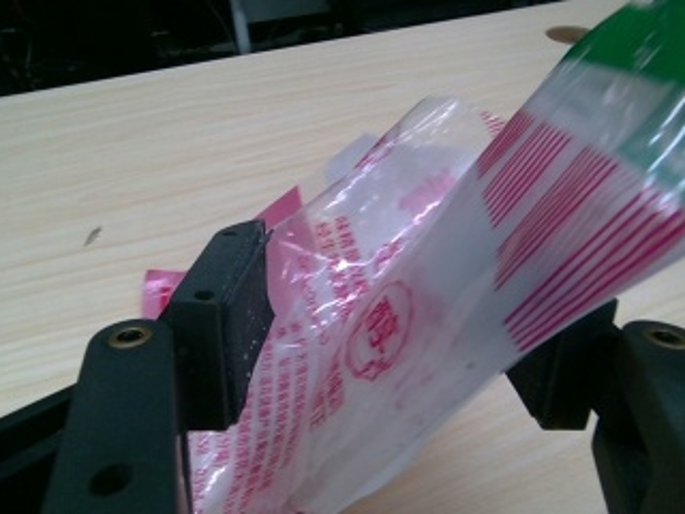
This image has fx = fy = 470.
Point <439, 474> or point <131, 37>: which one is nearer the camera? Use a full sentence.
Answer:
Of point <439, 474> and point <131, 37>, the one in front from the camera's view is point <439, 474>.
i need the depth for point <71, 80>
Use a full sentence.
Answer:
The camera sees point <71, 80> at a depth of 1587 mm.
How much distance lies between point <439, 474> and point <71, 80>, point to point? Use a full sentence.
Answer:
The real-world distance between point <439, 474> and point <71, 80> is approximately 1847 mm.
Camera-to-point <313, 69> range? Use a full sentence.
Answer:
The distance from the camera to point <313, 69> comes out to 414 mm.
Tell me: point <679, 371> or point <262, 309>, which is nearer the camera? Use a full sentence.
Answer:
Checking point <679, 371> against point <262, 309>, the one with less depth is point <679, 371>.
